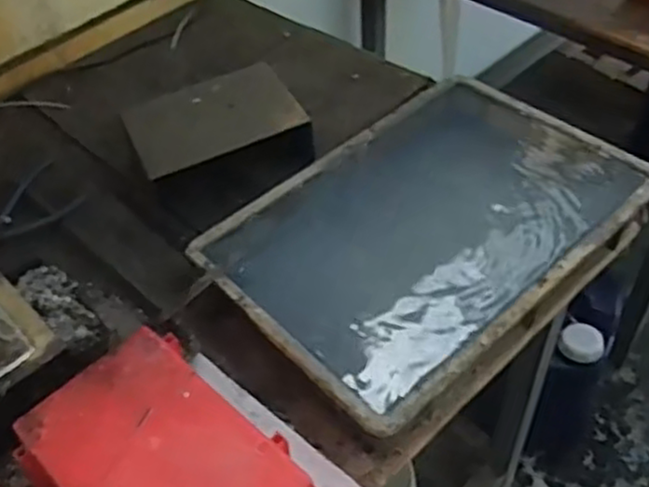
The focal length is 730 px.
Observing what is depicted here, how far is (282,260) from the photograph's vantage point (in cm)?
76.7

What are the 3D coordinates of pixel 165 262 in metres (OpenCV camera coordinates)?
(-0.198, 0.024, 0.899)

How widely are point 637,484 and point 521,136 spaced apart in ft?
3.13

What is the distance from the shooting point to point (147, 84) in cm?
114.9

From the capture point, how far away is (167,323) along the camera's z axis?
746mm

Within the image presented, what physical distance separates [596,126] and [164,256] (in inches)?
73.41

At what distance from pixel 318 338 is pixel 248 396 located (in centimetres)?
9.2

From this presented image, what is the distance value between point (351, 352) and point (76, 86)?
701 millimetres

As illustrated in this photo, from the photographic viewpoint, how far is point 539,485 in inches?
59.38

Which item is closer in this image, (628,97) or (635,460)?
(635,460)

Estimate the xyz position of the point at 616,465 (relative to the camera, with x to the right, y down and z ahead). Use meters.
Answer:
(0.599, 0.455, 1.545)

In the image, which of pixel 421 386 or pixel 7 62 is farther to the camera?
pixel 7 62

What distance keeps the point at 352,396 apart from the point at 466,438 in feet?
2.88

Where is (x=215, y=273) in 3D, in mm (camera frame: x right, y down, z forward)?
(-111, 31, 738)

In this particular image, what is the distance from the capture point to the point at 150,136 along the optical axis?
89.0 cm

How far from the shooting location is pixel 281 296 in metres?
0.74

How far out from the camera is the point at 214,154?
88.1 centimetres

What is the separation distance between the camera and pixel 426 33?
6.038 ft

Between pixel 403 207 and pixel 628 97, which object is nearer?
pixel 403 207

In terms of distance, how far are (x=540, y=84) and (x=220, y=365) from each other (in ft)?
6.65

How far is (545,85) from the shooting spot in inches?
97.60

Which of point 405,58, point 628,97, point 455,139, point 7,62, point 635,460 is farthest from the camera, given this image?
point 628,97

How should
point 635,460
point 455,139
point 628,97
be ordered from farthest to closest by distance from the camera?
point 628,97 → point 635,460 → point 455,139
